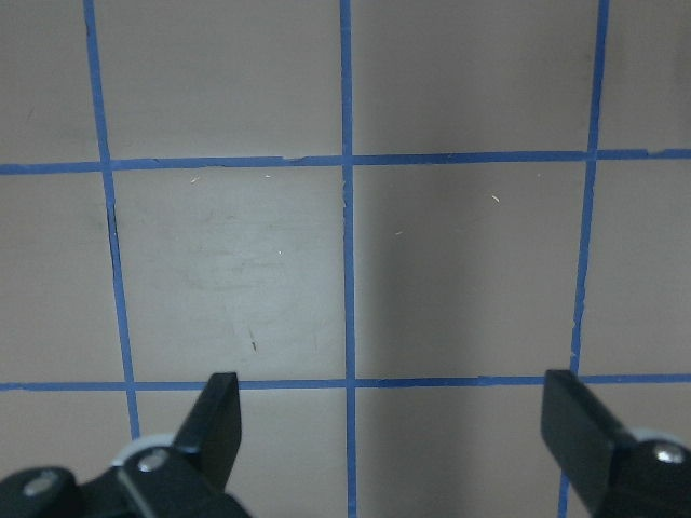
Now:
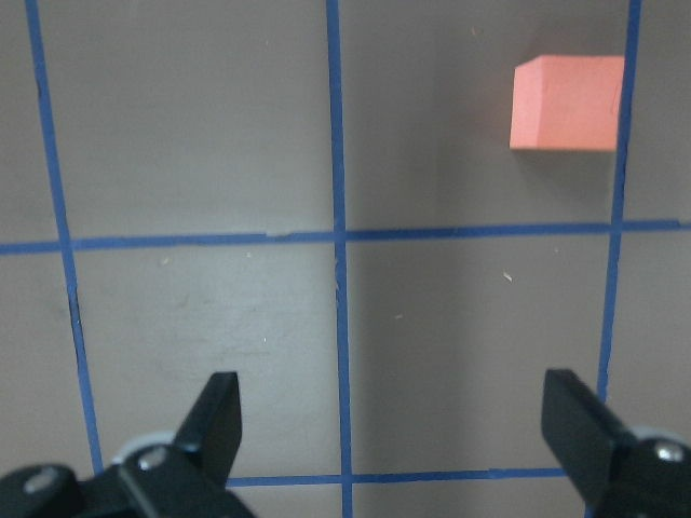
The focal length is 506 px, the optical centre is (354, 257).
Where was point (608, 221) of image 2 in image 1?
[585, 150]
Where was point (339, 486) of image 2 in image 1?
[344, 390]
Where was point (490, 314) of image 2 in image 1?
[480, 233]
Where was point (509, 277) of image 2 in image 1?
[497, 199]
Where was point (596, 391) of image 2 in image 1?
[574, 305]
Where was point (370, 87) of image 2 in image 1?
[376, 26]
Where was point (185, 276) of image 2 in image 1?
[210, 194]
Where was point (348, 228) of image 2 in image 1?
[354, 152]
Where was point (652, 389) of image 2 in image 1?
[624, 304]
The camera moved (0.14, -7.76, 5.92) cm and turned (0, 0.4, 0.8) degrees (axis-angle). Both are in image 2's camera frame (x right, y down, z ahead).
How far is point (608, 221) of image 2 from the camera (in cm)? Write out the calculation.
Same point in image 1: (585, 150)
Lens distortion: small
Without the rotation = (585, 150) rotated by (0, -0.4, -0.8) degrees = (579, 147)
Shift in y = 147 - 221 = -74 px
Pixels from centre = 147 - 257 = -110 px
Depth = (focal length * move down - pixels from centre * move ahead) / shift = (506 * (-7.76) - (-110) * 5.92) / (-74) = (-3926.56 - (-651.2)) / (-74) = -3275.36 / (-74) = 44.3 cm
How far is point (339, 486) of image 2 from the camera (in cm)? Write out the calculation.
Same point in image 1: (344, 390)
Lens distortion: small
Without the rotation = (344, 390) rotated by (0, -0.4, -0.8) degrees = (342, 390)
Shift in y = 390 - 486 = -96 px
Pixels from centre = 390 - 257 = 133 px
Depth = (focal length * move down - pixels from centre * move ahead) / shift = (506 * (-7.76) - 133 * 5.92) / (-96) = (-3926.56 - 787.36) / (-96) = -4713.92 / (-96) = 49.1 cm
